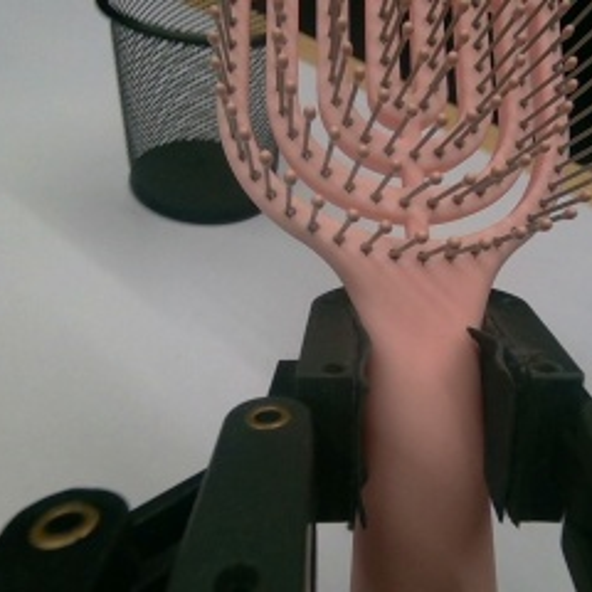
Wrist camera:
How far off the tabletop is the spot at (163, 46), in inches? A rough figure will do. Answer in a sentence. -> Measured up from the tabletop, the spot at (163, 46) is at 4 inches.
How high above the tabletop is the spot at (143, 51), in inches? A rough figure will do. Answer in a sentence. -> Measured up from the tabletop, the spot at (143, 51) is at 3 inches.
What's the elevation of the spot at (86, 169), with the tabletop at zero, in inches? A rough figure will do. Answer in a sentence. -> The spot at (86, 169) is 0 inches above the tabletop.
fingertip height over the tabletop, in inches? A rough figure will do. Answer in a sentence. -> The tool tip's height over the tabletop is 4 inches.
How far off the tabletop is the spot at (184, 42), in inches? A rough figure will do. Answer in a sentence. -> Measured up from the tabletop, the spot at (184, 42) is at 4 inches.
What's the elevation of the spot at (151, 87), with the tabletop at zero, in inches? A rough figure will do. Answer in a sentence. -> Measured up from the tabletop, the spot at (151, 87) is at 3 inches.
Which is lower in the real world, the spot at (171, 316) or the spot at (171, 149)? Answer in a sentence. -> Of the spot at (171, 316) and the spot at (171, 149), the spot at (171, 316) is lower.
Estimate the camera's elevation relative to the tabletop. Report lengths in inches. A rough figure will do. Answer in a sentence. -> The lens's height over the tabletop is 7 inches.
